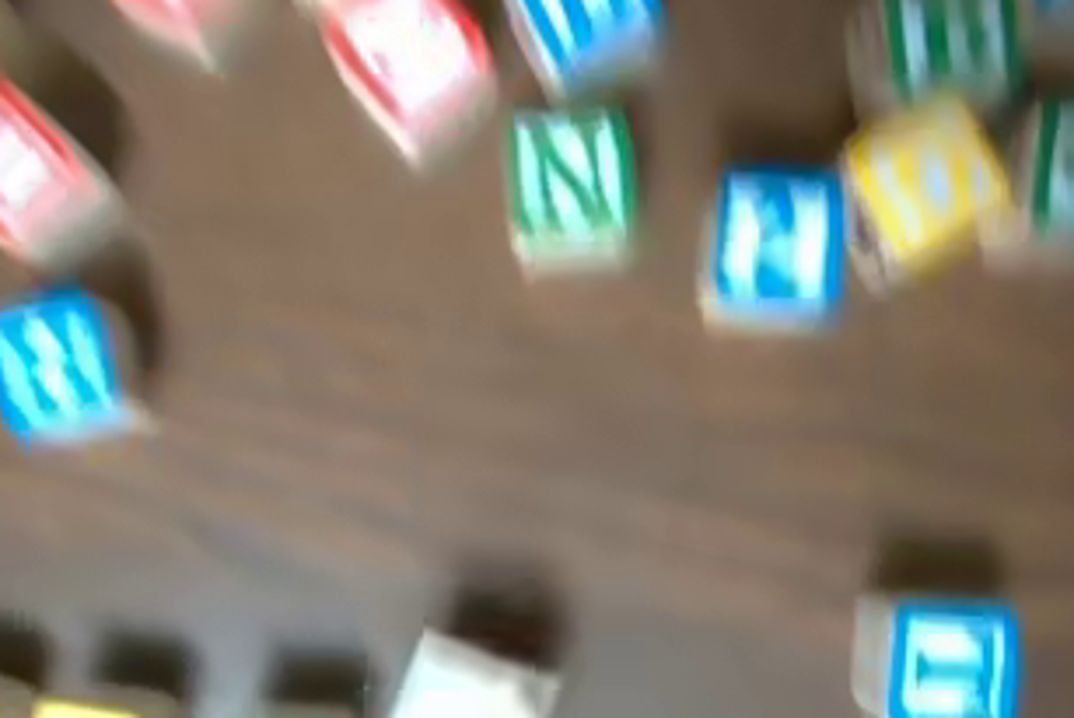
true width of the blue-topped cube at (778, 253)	3.4 cm
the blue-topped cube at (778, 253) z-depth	27.5 cm
